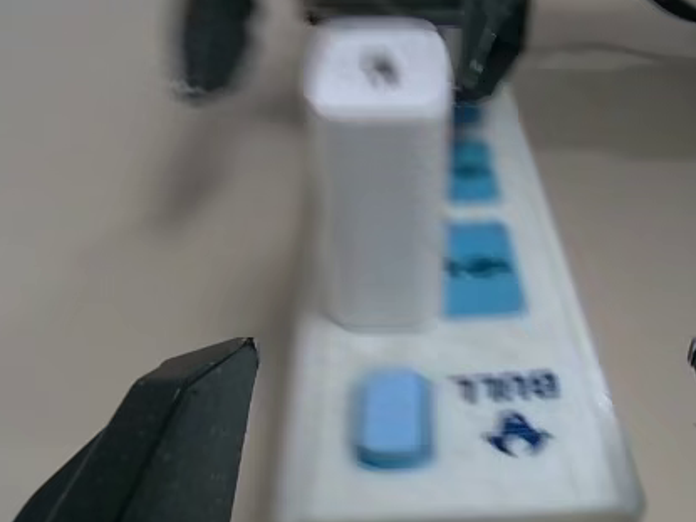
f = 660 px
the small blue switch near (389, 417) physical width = 1.4cm
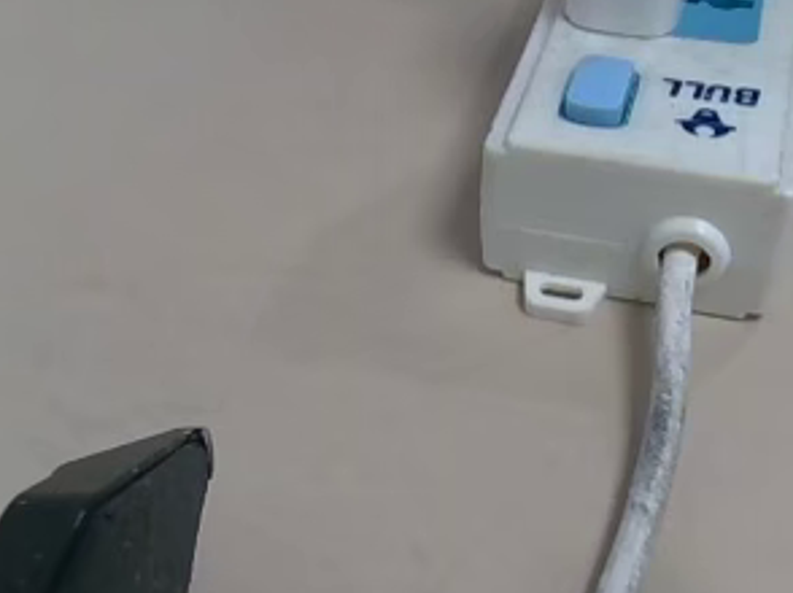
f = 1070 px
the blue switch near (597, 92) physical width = 1.2cm
